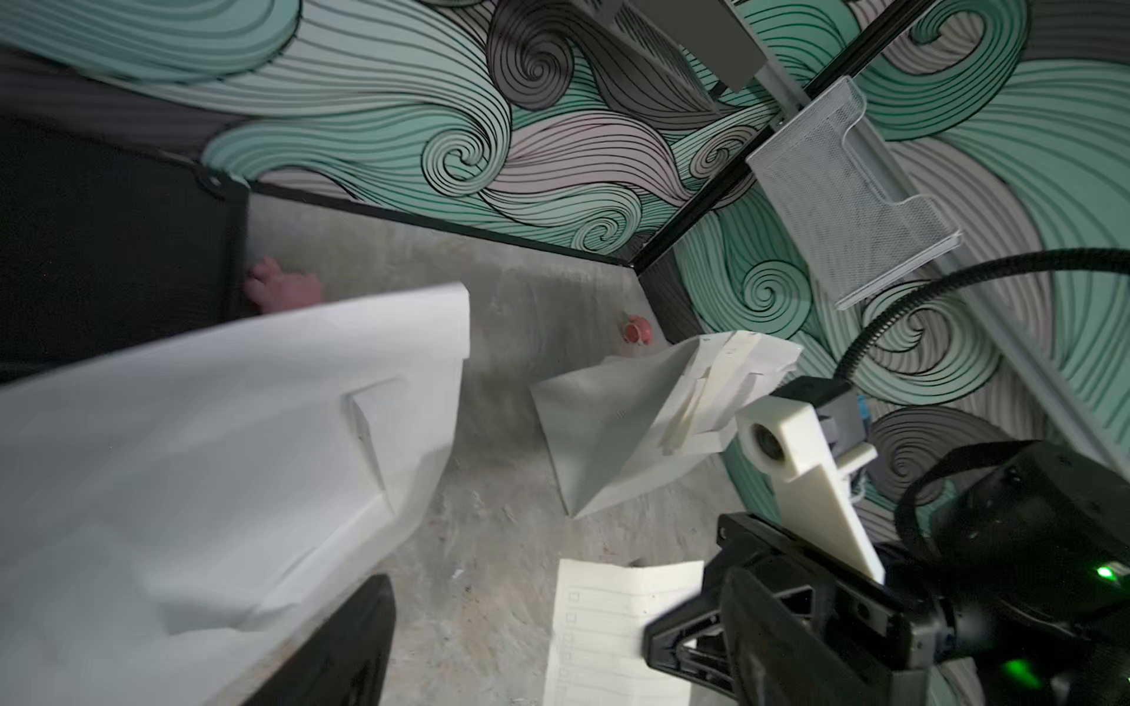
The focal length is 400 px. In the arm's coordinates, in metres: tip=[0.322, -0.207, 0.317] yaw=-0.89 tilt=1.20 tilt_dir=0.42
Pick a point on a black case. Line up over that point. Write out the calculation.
Black case: at (110, 245)
Spot straight below the gripper: (335, 648)
Error right in the image ≈ -0.230 m
Error up in the image ≈ 0.218 m
Image right, in the arm's axes = (cos(yaw), sin(yaw)) = (cos(-0.89), sin(-0.89)) = (0.629, -0.777)
Image up, in the arm's axes = (-sin(yaw), cos(yaw)) = (0.777, 0.629)
Move = error right × image right + error up × image up = -0.230 × (0.629, -0.777) + 0.218 × (0.777, 0.629) = (0.025, 0.316) m
Goal = tip + move = (0.322, -0.207) + (0.025, 0.316) = (0.347, 0.109) m
Length of the move = √(0.025² + 0.316²) = 0.317 m
Lined up before moving (within 0.02 m)? 0.317 ≥ 0.02, so no
